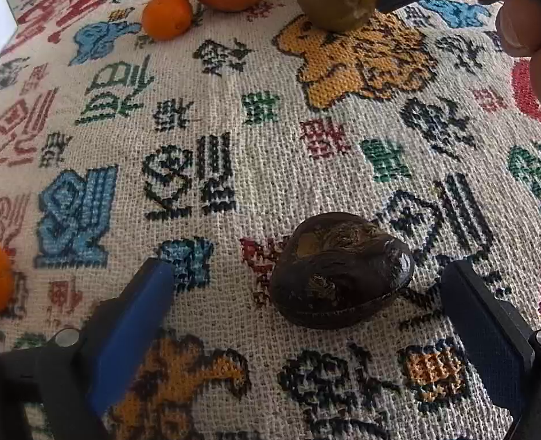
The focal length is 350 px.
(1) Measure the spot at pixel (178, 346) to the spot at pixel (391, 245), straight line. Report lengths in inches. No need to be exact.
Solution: 3
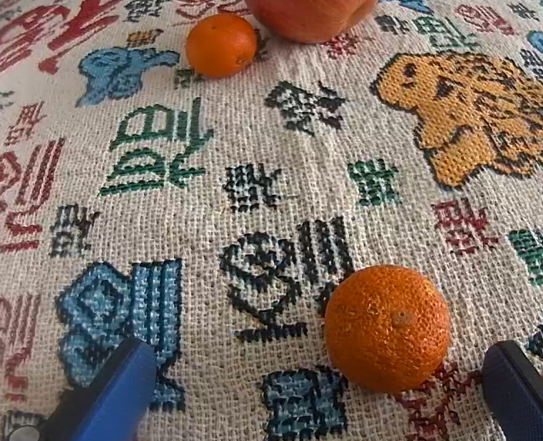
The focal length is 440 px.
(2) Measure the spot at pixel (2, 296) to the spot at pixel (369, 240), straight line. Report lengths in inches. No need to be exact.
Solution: 5
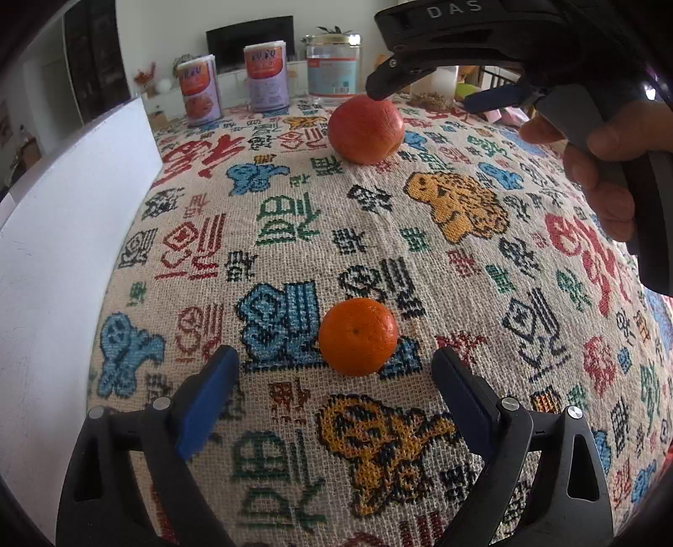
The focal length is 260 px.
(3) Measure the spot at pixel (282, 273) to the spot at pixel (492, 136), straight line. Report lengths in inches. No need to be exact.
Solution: 16
